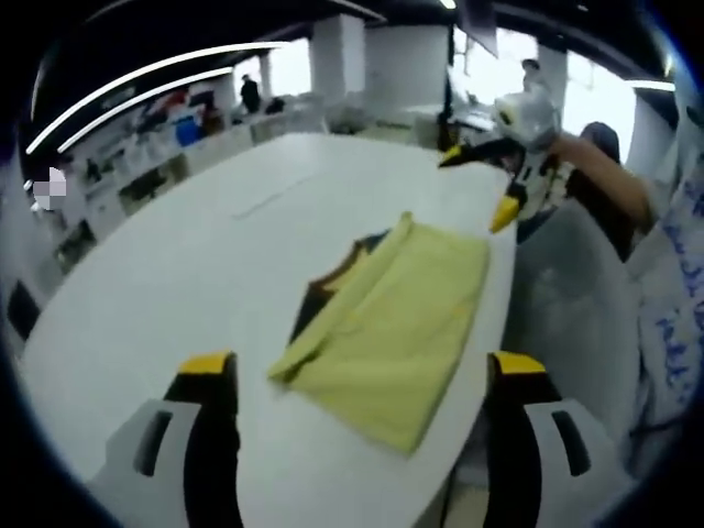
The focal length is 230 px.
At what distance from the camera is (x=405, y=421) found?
190 mm

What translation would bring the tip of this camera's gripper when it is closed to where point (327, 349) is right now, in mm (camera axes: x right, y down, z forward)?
(-36, 56, 135)

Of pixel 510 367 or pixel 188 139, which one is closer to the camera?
pixel 510 367

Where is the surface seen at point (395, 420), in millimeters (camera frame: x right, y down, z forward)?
(35, 162, 192)

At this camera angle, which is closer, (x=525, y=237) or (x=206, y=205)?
(x=525, y=237)

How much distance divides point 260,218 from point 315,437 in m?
0.447

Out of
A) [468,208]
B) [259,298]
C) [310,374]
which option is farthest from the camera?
[468,208]

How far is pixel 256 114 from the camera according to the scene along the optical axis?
8.214ft

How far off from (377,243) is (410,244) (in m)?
0.057

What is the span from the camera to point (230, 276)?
35.6 cm

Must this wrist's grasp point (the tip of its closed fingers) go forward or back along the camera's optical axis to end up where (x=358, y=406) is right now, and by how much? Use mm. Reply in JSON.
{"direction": "forward", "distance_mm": 82}

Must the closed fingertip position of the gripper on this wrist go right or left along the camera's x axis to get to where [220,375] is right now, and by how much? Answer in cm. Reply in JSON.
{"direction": "left", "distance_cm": 5.3}

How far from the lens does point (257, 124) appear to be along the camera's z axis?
224.0 centimetres

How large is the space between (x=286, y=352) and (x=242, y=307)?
0.110 m

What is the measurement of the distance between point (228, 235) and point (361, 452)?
1.510 ft

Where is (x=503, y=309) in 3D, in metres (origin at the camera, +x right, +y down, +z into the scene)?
(0.212, 0.075, 0.294)

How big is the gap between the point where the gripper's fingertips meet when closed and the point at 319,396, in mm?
140

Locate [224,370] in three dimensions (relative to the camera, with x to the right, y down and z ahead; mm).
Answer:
(-55, 46, 77)

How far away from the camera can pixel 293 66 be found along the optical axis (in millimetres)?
3530

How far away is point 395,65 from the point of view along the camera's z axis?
347.1 cm

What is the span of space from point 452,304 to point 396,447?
0.199 meters

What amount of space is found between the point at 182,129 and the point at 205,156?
42.7cm

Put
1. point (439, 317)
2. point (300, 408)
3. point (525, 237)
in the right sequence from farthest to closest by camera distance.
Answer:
point (525, 237) > point (439, 317) > point (300, 408)

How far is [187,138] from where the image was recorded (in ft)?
5.303

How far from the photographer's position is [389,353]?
0.828ft

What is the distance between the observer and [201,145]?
168.5cm

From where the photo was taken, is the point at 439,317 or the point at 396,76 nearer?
the point at 439,317
